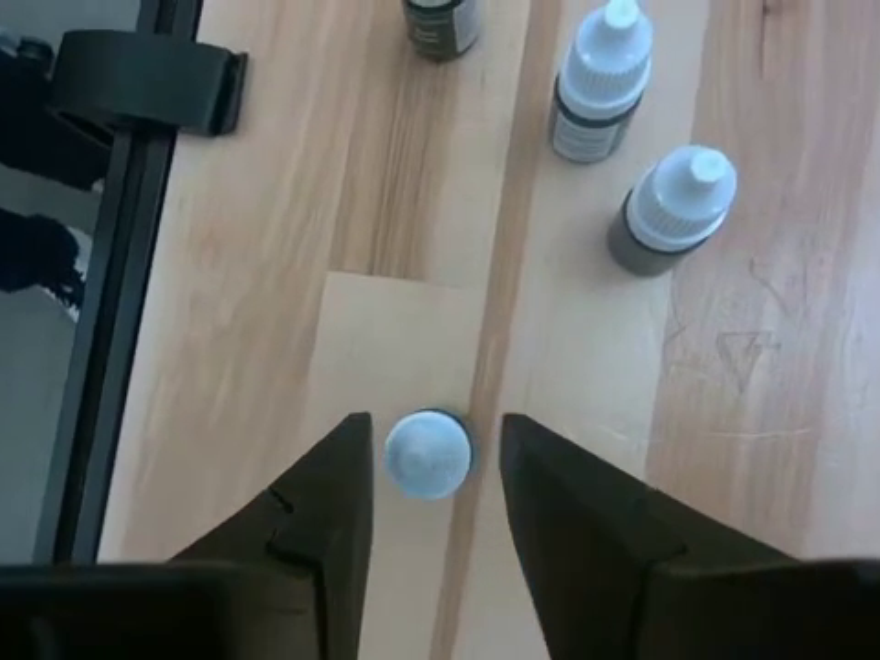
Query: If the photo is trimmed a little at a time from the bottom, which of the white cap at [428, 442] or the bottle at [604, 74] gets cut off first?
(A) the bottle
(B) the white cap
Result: (B)
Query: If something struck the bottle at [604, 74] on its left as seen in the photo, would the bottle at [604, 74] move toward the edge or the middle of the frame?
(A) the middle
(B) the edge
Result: (B)
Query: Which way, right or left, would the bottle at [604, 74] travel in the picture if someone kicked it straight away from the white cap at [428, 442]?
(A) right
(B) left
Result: (A)
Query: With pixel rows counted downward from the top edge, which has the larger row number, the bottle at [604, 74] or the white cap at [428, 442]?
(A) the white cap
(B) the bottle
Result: (A)
